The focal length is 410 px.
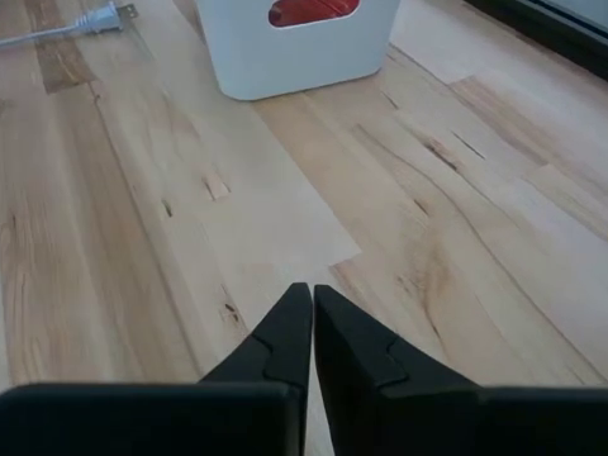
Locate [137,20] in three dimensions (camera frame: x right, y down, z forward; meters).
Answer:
(-0.153, -0.190, 0.370)

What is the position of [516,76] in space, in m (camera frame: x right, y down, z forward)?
(0.152, -0.109, 0.309)

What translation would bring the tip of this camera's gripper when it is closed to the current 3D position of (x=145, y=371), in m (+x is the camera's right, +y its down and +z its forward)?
(-0.073, 0.044, 0.067)

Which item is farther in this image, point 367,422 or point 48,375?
point 48,375

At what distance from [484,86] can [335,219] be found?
0.534ft

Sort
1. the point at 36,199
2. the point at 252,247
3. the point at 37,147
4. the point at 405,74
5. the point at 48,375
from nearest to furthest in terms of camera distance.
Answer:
the point at 48,375 → the point at 252,247 → the point at 36,199 → the point at 37,147 → the point at 405,74

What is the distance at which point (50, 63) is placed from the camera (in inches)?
12.95

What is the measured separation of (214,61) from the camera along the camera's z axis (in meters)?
0.275

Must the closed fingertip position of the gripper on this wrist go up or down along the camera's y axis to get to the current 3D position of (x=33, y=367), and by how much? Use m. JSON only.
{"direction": "down", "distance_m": 0.043}

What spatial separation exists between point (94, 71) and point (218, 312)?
24.3 centimetres

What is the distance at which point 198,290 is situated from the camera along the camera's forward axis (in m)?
0.202

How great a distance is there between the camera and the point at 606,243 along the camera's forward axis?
22.1 centimetres

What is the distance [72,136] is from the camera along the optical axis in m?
0.273

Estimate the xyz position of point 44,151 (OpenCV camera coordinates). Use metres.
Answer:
(-0.173, -0.051, 0.264)

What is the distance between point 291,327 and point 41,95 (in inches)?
12.68

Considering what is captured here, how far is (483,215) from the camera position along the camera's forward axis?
231mm

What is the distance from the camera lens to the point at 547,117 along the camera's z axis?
0.282m

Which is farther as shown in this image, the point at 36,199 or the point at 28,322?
the point at 36,199

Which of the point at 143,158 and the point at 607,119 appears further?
the point at 607,119

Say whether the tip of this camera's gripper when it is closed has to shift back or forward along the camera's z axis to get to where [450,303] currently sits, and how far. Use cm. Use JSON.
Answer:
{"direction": "forward", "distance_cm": 9.0}

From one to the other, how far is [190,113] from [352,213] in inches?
5.52

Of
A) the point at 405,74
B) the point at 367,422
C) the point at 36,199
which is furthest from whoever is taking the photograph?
the point at 405,74

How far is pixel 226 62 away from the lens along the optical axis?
26.9 centimetres

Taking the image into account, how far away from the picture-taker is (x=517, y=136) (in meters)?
0.270

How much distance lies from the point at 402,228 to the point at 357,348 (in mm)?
162

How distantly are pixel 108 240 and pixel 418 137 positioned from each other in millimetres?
197

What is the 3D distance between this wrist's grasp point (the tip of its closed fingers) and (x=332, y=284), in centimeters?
9.7
